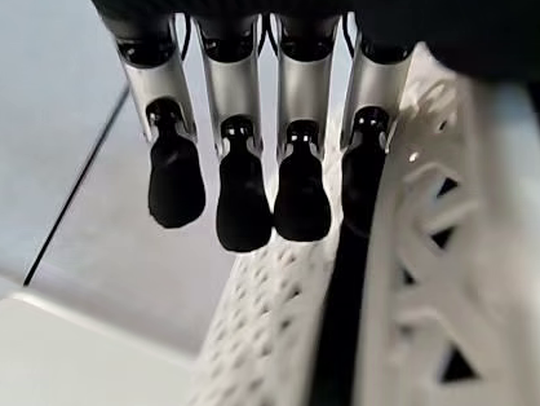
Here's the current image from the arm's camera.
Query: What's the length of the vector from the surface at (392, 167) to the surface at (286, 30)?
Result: Estimated: 4.5 cm.
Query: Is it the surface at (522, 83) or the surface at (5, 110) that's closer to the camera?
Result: The surface at (522, 83), I think.
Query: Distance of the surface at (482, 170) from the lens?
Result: The camera is 7.8 cm from the surface at (482, 170).
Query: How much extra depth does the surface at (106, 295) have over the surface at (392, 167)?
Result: It's 36.1 cm deeper.
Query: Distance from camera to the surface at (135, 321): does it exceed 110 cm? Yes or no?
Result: No.
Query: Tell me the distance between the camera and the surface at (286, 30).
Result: Looks like 10.2 cm.
